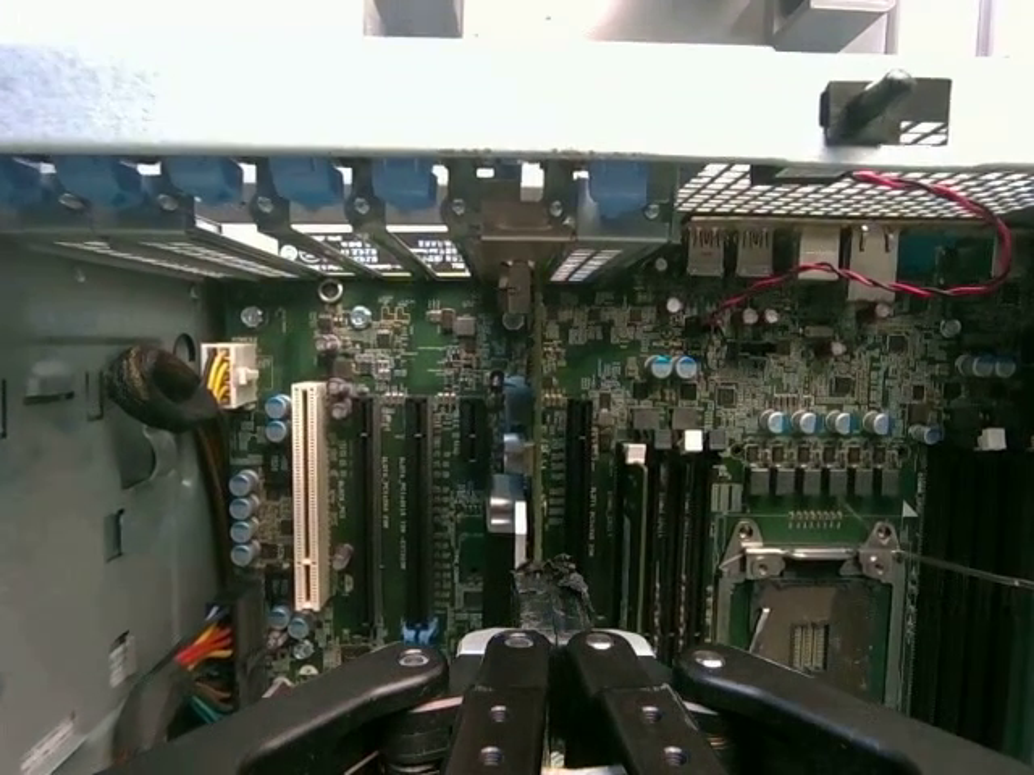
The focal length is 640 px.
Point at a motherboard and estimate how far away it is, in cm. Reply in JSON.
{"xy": [719, 467], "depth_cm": 24.9}
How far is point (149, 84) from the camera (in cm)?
9.1
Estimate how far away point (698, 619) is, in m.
0.25
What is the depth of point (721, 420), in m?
0.25
